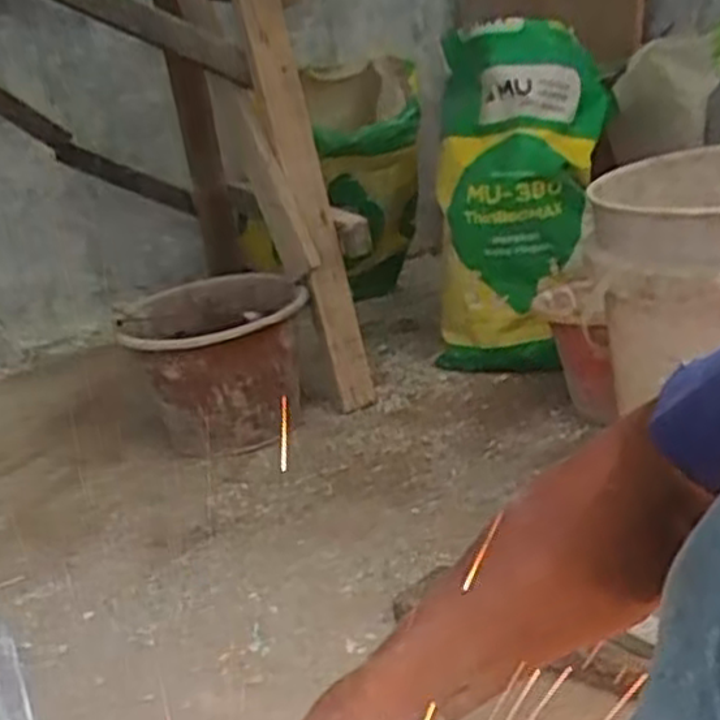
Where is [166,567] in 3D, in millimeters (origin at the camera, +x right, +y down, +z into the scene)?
(-223, 238, 1035)

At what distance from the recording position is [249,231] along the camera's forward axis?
1.589 metres

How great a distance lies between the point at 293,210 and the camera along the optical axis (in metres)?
1.206

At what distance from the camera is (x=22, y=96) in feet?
4.596

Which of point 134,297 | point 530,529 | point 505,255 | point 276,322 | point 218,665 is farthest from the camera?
point 134,297

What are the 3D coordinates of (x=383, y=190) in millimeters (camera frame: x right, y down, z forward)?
(41, -296, 1591)

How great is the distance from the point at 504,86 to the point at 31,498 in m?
0.857

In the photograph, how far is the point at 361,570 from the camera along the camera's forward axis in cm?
96.8

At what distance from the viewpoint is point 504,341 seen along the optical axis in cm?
140.5

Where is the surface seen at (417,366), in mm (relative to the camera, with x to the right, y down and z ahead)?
(94, 11, 1495)

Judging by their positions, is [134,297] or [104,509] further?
[134,297]

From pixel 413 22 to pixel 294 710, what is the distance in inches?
53.67

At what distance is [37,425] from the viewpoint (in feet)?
4.661

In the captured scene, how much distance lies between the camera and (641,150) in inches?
49.38

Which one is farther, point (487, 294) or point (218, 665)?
point (487, 294)

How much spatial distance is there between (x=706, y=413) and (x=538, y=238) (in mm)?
969

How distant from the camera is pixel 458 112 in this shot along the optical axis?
1.335m

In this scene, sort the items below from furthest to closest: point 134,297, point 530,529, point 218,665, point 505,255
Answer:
point 134,297
point 505,255
point 218,665
point 530,529

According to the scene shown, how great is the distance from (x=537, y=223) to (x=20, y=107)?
823 mm

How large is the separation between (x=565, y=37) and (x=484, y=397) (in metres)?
0.518

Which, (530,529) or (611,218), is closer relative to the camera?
(530,529)

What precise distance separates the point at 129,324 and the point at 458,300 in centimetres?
49.0

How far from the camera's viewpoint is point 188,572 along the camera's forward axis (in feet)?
3.332
